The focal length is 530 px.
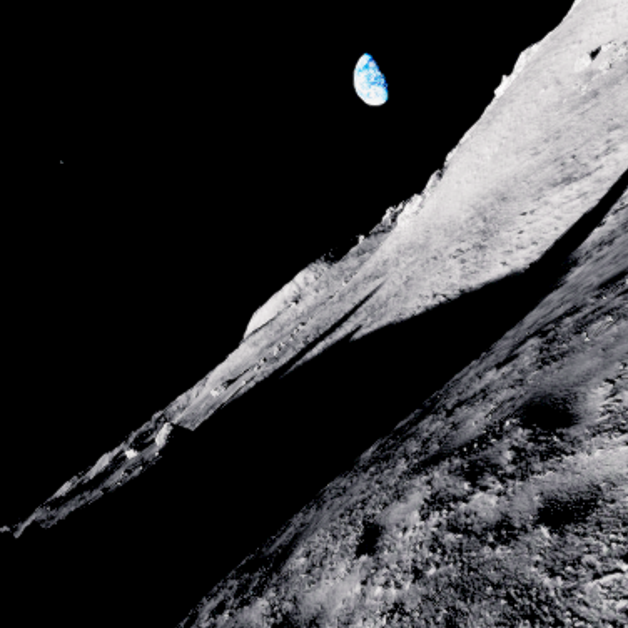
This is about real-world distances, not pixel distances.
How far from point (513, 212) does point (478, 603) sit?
150ft

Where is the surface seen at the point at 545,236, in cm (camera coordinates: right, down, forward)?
(1517, -504, 3340)

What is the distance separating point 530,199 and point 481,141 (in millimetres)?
38558

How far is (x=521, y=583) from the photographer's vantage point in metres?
2.54

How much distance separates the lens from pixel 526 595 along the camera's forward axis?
95.8 inches

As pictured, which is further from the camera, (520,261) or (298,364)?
(298,364)

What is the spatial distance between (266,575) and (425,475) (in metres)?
2.75

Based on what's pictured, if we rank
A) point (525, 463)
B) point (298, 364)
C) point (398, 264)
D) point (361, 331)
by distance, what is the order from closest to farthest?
1. point (525, 463)
2. point (361, 331)
3. point (298, 364)
4. point (398, 264)

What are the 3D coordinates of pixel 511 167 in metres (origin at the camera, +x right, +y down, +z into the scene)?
(23.39, -17.05, 60.65)

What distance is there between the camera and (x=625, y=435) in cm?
294

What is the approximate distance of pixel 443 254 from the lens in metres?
54.9

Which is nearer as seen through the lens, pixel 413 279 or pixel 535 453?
pixel 535 453

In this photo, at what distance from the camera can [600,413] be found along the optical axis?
11.1ft

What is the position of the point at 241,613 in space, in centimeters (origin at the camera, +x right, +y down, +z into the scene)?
(-77, 331, 594)

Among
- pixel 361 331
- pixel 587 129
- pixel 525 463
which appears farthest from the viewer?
pixel 361 331

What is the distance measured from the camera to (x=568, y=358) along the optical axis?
508 cm

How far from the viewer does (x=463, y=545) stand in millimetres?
3303

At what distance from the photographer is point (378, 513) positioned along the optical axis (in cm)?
521

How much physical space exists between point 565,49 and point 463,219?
27.1 m

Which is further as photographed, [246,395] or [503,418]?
[246,395]

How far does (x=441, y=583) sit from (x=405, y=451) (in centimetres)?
431

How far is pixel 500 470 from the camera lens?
12.7ft

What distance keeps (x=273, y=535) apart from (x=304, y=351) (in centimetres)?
6729
